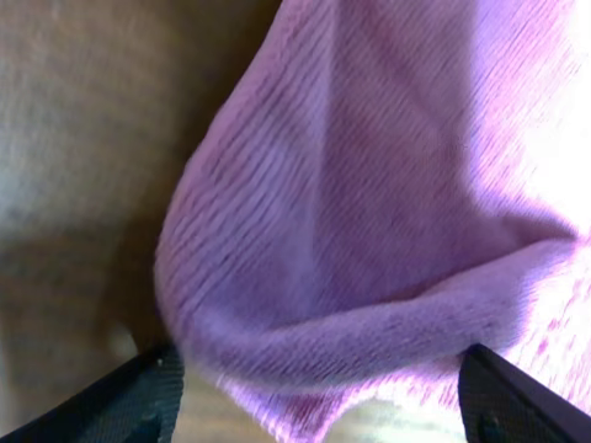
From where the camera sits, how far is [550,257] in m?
0.133

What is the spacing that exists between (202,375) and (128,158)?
0.058m

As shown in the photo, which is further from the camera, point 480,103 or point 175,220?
point 480,103

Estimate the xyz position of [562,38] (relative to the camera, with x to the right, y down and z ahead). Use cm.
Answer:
(9.0, -6.2, 12.9)

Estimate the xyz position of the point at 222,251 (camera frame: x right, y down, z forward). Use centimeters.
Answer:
(-1.6, 0.7, 8.9)

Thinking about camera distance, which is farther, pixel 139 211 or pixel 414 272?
pixel 414 272

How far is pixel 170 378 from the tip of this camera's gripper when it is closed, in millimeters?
34

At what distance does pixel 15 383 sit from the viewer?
8.7 cm

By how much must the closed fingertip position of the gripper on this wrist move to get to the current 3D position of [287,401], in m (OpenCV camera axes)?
(-0.006, 0.012, 0.007)

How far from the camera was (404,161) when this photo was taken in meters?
0.112

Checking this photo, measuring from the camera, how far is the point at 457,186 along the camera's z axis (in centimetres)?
12.1

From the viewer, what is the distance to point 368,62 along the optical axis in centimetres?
10.1

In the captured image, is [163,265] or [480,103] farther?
[480,103]

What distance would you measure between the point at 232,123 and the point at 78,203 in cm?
3.5

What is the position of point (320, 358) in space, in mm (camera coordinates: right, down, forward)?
(6, 32, 93)

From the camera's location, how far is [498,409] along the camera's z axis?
7.3cm

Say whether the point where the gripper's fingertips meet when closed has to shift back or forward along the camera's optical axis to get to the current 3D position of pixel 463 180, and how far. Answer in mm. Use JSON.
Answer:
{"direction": "forward", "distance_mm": 26}

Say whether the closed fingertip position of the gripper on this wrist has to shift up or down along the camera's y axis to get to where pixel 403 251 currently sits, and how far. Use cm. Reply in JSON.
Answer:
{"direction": "up", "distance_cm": 2.5}

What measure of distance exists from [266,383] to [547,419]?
57 millimetres

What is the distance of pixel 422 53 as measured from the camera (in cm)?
10.8

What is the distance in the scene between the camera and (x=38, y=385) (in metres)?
0.089

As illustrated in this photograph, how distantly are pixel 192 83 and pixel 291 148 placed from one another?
25 mm

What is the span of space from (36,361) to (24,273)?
0.066 feet

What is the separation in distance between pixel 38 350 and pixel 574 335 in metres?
0.194

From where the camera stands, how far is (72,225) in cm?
8.4
